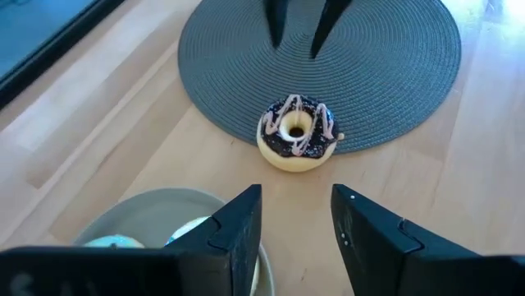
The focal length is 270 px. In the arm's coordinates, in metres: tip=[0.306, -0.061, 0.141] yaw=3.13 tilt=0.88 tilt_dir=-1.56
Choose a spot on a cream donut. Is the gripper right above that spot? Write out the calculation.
Cream donut: pixel (299, 136)
Going straight down, the gripper lands at: (281, 261)
Gap right in the image: about 0.021 m
Gap up in the image: about 0.111 m
Image right, in the arm's axes = (cos(yaw), sin(yaw)) = (cos(3.13), sin(3.13)) = (-1.000, 0.012)
Image up, in the arm's axes = (-sin(yaw), cos(yaw)) = (-0.012, -1.000)
Move = gap right * image right + gap up * image up = 0.021 * (-1.000, 0.012) + 0.111 * (-0.012, -1.000) = (-0.022, -0.111) m
Goal = tip + move = (0.306, -0.061) + (-0.022, -0.111) = (0.284, -0.172) m
Distance to move = sqrt((-0.022)^2 + (-0.111)^2) = 0.113 m
Lined up (within 0.02 m)? 0.113 >= 0.02, so no
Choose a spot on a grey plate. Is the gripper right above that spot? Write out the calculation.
Grey plate: pixel (148, 216)
Going straight down, the gripper lands at: (281, 261)
Gap right in the image: about -0.135 m
Gap up in the image: about 0.041 m
Image right, in the arm's axes = (cos(yaw), sin(yaw)) = (cos(3.13), sin(3.13)) = (-1.000, 0.012)
Image up, in the arm's axes = (-sin(yaw), cos(yaw)) = (-0.012, -1.000)
Move = gap right * image right + gap up * image up = -0.135 * (-1.000, 0.012) + 0.041 * (-0.012, -1.000) = (0.135, -0.043) m
Goal = tip + move = (0.306, -0.061) + (0.135, -0.043) = (0.441, -0.104) m
Distance to move = sqrt(0.135^2 + (-0.043)^2) = 0.142 m
Lined up (within 0.02 m)? 0.142 >= 0.02, so no
